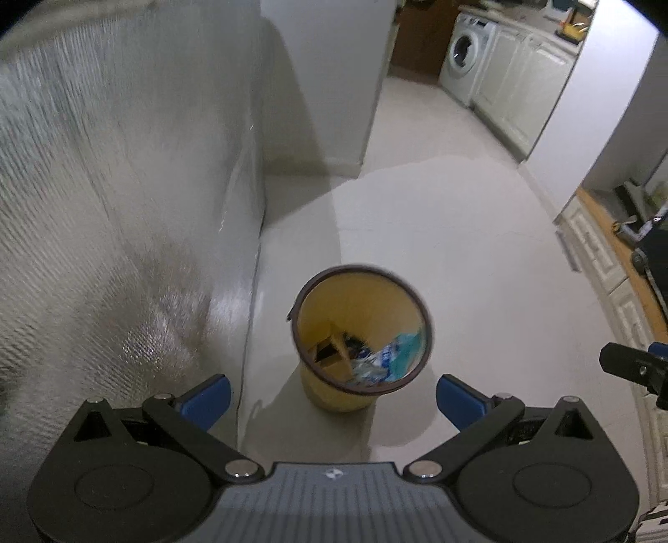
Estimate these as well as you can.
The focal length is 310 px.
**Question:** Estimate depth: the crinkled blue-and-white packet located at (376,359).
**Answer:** about 59.5 centimeters

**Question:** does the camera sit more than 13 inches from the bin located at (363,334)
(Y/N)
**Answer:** Y

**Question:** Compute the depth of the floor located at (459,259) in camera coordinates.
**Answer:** about 100.9 centimeters

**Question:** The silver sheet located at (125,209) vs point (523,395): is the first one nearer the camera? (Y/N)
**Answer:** Y

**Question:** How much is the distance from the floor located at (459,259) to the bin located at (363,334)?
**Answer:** about 50.7 centimeters

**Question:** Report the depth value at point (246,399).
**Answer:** about 67.8 centimeters

